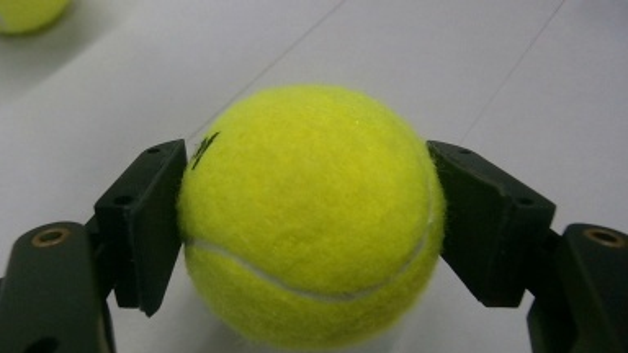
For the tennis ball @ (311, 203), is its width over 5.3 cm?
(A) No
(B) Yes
(B) Yes
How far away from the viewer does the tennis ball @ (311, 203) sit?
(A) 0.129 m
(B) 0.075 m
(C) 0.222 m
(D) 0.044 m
(B) 0.075 m
